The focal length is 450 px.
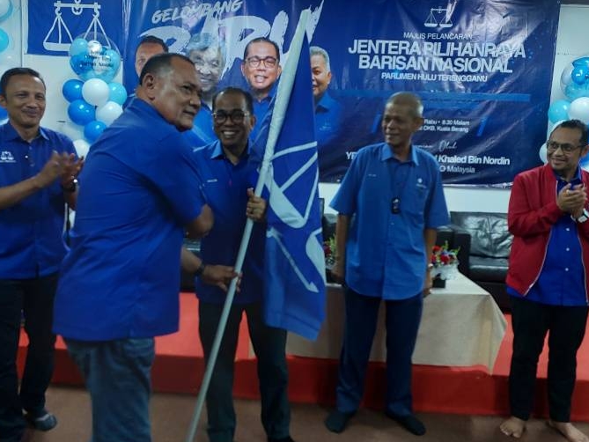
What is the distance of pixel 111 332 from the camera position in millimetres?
1329

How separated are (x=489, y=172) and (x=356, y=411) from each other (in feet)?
3.28

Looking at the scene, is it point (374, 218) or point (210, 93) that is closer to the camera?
point (210, 93)

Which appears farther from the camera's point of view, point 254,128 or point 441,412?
point 441,412

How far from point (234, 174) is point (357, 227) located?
52cm

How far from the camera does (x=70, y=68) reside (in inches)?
55.1

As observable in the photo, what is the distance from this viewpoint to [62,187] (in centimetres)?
132

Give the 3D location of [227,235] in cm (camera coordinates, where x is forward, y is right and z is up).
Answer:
(140, -21, -4)

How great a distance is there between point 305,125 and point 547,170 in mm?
893

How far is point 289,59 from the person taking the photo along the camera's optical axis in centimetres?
141

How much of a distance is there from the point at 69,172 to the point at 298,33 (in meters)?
0.83

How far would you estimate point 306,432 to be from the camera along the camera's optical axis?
5.34 feet

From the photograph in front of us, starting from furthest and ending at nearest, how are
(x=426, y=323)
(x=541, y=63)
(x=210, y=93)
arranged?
(x=426, y=323)
(x=541, y=63)
(x=210, y=93)

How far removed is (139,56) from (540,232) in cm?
155

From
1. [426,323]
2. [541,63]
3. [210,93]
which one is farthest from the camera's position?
[426,323]

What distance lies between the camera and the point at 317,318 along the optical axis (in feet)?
5.07

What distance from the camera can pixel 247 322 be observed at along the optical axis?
1.48m

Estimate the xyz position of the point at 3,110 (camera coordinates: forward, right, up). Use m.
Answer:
(1.32, -0.90, 0.34)

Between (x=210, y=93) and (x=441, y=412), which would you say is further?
(x=441, y=412)

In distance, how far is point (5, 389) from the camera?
144 cm

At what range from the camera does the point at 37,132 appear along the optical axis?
4.36 feet

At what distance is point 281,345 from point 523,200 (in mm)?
1010

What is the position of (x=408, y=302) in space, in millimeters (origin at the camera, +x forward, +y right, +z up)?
(1721, 419, -302)
